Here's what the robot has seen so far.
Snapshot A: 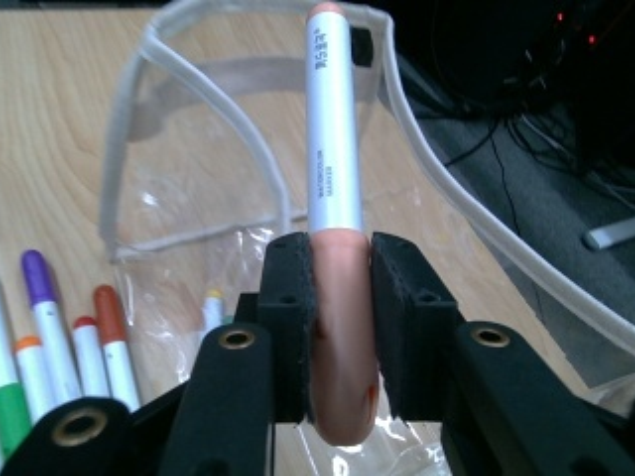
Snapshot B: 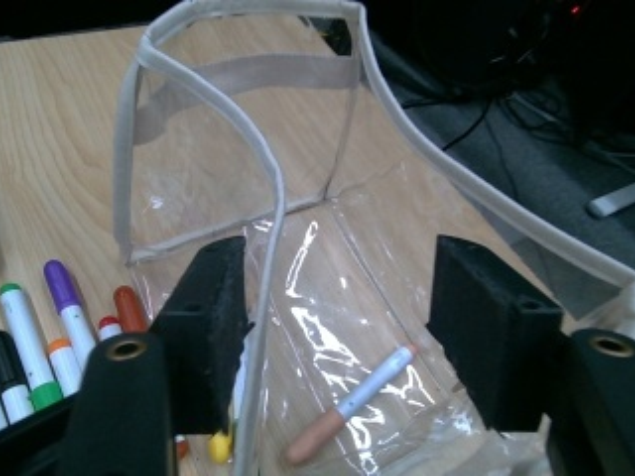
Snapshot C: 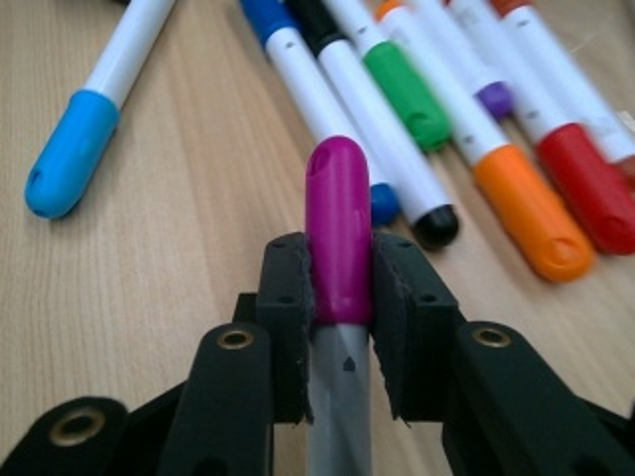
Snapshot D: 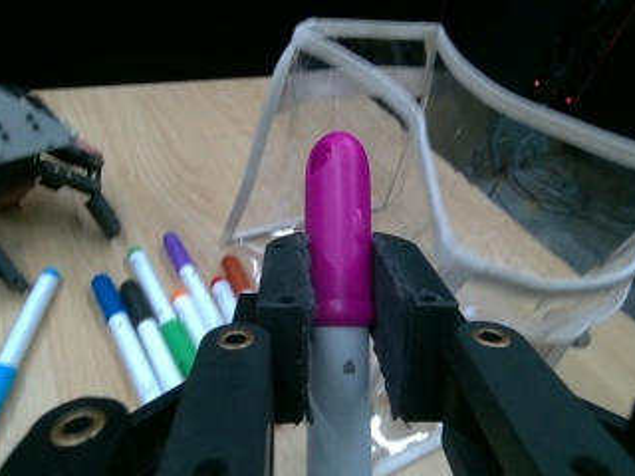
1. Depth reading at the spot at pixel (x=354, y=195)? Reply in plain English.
It's 11.0 cm away.
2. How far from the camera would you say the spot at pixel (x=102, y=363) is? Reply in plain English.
Approximately 30.5 cm.
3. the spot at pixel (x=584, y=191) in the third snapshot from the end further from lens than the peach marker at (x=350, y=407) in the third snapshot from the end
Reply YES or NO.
YES
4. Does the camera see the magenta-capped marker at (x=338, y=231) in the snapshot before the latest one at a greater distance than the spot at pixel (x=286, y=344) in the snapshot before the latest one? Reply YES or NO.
YES
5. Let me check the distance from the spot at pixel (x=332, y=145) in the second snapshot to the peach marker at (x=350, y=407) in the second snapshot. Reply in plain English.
Somewhere around 28.6 cm.
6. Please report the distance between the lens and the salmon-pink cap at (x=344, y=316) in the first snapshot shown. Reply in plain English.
Depth: 9.5 cm.
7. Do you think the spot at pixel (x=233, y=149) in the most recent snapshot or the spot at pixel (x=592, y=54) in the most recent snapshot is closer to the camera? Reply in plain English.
Looks like the spot at pixel (x=233, y=149) in the most recent snapshot.
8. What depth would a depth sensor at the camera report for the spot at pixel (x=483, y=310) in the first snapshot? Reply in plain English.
Around 41.5 cm.
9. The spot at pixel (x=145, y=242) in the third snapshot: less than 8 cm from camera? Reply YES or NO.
NO
